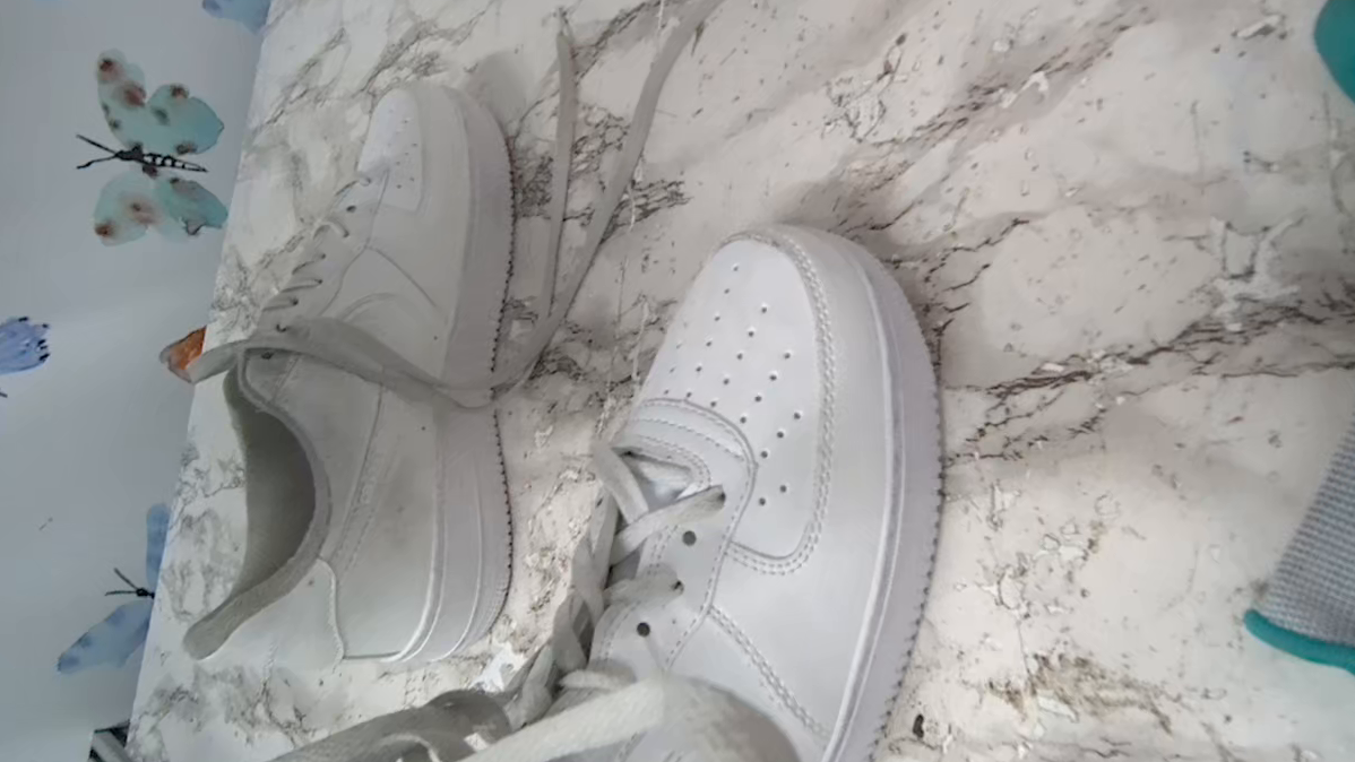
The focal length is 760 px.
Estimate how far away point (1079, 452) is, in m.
0.220
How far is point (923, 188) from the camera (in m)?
0.263
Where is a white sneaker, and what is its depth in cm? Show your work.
Location: (380, 526)
Edges: (346, 656), (353, 182)
Span in pixels = sqrt((353 - 346)**2 + (656 - 182)**2) = 474 px
True span ~ 19.7 cm
Depth = focal length * true span / span in pixels = 760 * 19.7 / 474 = 31.6 cm
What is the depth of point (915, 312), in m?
0.258
